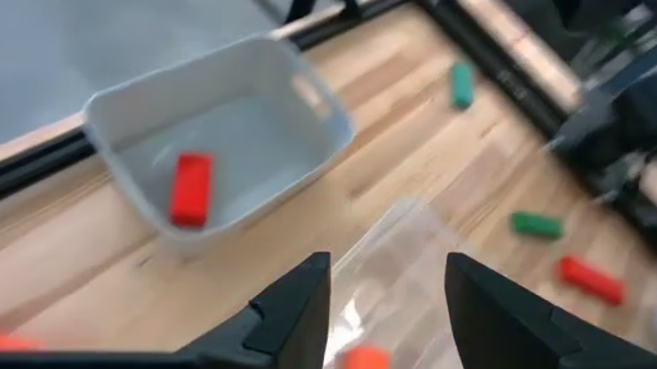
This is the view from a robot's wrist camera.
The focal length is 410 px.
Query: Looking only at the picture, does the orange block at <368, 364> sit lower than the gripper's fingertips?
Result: yes
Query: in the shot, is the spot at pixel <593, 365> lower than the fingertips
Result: yes
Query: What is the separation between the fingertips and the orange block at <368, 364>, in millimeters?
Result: ~269 millimeters
